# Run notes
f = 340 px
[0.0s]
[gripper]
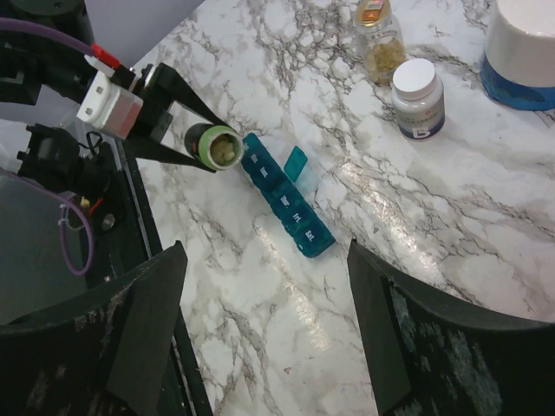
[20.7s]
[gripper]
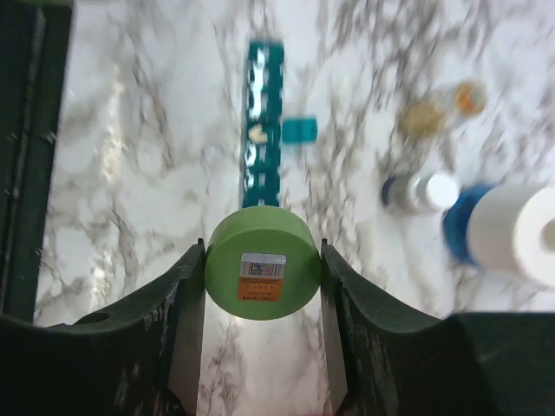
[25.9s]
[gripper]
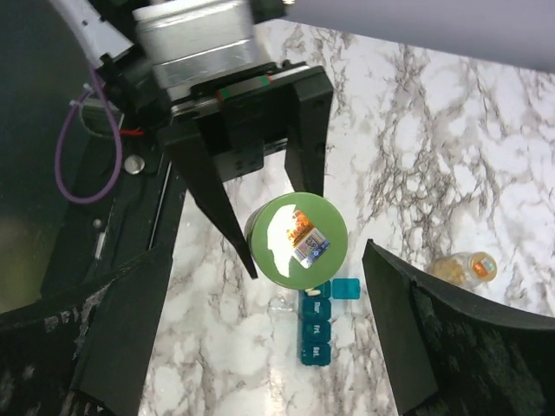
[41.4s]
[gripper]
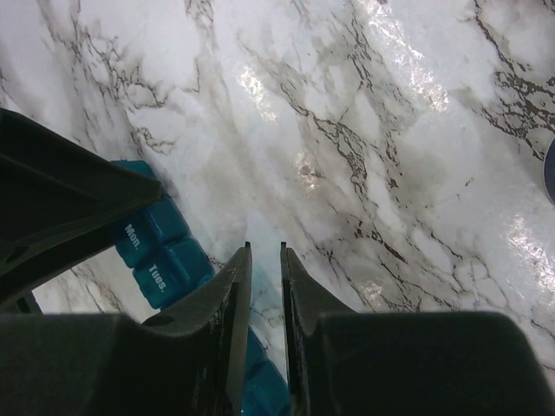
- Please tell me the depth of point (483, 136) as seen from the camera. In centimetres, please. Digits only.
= 13.7
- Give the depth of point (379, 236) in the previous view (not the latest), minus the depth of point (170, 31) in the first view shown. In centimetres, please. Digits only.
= -20.6
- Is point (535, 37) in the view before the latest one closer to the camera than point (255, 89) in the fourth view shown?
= No.
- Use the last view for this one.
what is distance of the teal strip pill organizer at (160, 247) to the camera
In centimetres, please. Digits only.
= 19.1
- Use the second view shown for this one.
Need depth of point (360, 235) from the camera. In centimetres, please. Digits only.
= 41.9
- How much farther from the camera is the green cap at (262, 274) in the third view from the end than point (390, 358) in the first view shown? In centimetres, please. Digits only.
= 4.3
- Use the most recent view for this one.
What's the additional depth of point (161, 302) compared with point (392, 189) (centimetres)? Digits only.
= 4.2
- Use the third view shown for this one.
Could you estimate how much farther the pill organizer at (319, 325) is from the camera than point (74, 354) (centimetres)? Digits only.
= 37.8
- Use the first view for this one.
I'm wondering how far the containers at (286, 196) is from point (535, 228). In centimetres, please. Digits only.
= 25.6
